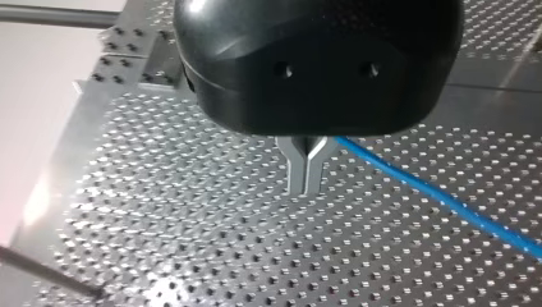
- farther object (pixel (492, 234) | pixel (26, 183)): Pixel (26, 183)
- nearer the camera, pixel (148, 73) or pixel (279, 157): Pixel (279, 157)
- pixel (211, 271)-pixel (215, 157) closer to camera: Pixel (211, 271)
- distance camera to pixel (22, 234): 17.0 in
